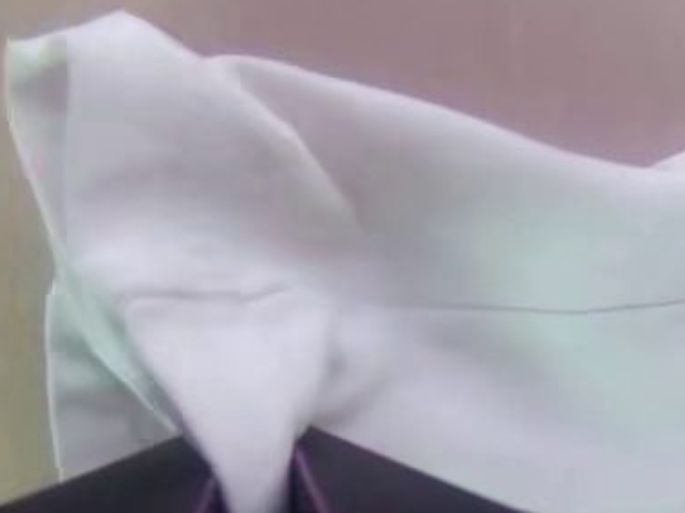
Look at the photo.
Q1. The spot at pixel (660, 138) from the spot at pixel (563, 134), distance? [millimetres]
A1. Best guess: 48 millimetres.

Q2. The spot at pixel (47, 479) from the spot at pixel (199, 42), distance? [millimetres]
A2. Best guess: 131 millimetres.

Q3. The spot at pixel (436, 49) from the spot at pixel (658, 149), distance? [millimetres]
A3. Best guess: 94 millimetres.

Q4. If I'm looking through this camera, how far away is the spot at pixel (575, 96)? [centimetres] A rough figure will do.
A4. I'd estimate 20 centimetres.

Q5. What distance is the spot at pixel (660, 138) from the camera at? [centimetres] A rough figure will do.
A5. It's roughly 21 centimetres from the lens.

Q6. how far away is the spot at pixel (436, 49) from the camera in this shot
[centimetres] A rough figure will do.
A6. I'd say 19 centimetres.

